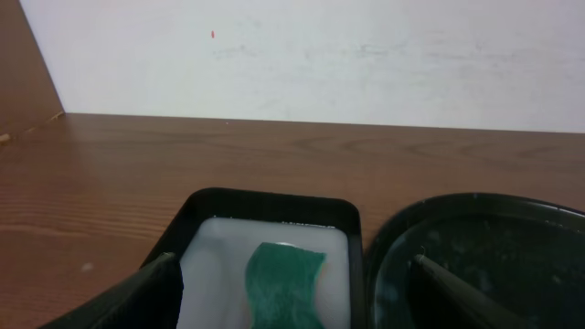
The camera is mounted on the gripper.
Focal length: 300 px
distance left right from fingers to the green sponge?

left by 0.009m

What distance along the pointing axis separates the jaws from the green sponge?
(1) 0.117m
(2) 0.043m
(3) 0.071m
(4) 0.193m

1

